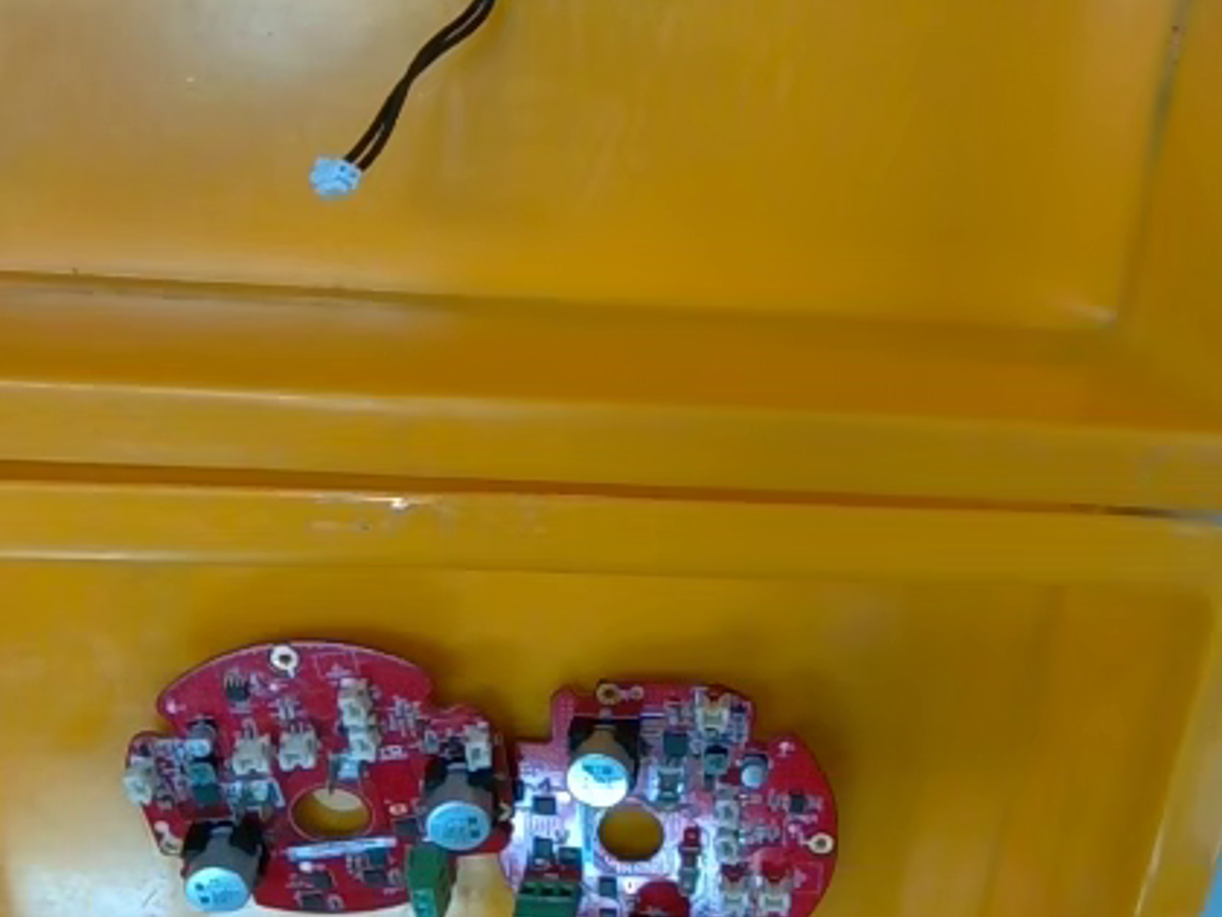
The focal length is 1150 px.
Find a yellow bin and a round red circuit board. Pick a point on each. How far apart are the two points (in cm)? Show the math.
Yellow bin: pixel (1034, 781), depth ≈ 30.1 cm
Round red circuit board: pixel (740, 834), depth ≈ 29.6 cm
Offset across the image ≈ 7.9 cm
Depth offset = 30.1 - 29.6 = 0.5 cm
Distance = sqrt(offset across the image^2 + depth offset^2) = sqrt(7.9^2 + 0.5^2) = 7.9 cm
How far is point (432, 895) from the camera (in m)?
0.294
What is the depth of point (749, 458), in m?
0.204
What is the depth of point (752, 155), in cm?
24.5
